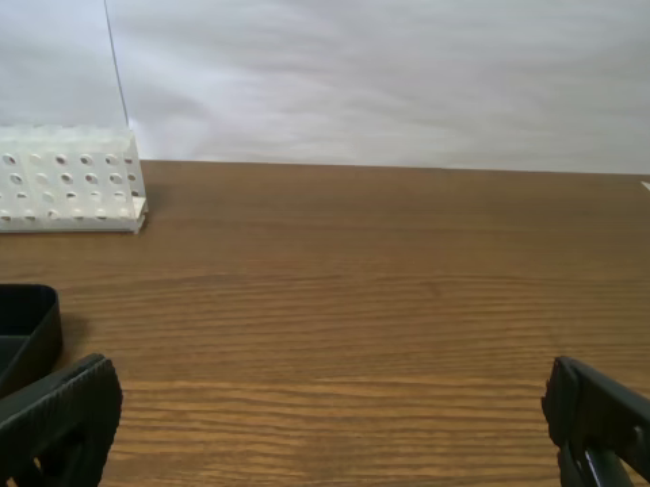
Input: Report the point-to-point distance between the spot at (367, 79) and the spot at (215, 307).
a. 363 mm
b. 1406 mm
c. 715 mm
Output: a.
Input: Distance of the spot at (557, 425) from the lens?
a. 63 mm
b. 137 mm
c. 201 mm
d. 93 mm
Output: d.
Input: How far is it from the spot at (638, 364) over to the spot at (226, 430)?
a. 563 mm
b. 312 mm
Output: b.
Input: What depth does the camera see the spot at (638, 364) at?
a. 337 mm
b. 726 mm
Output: a.
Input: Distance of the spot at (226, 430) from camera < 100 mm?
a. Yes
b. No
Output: b.
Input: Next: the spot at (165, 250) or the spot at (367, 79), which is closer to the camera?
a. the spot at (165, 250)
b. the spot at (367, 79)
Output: a.
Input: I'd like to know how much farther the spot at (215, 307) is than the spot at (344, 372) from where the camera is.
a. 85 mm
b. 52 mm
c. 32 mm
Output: b.
